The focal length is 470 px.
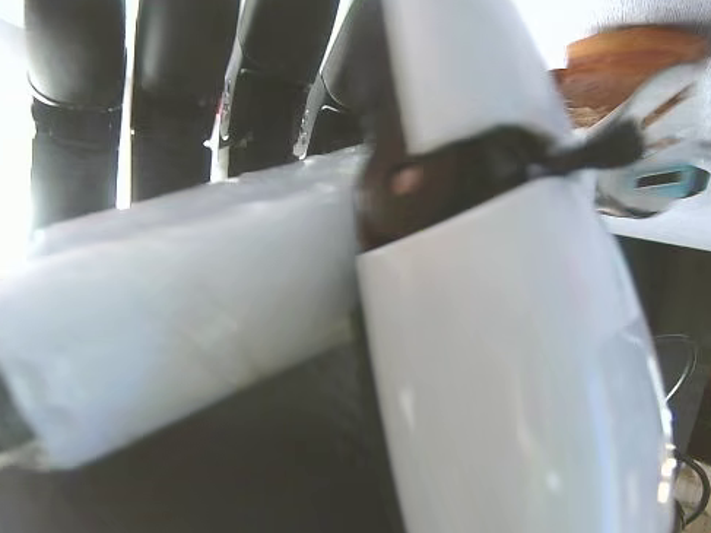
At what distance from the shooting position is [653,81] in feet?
0.525

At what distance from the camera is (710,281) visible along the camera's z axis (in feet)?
3.265

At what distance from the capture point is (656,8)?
146 millimetres

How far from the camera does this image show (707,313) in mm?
994

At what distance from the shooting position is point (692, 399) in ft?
3.181
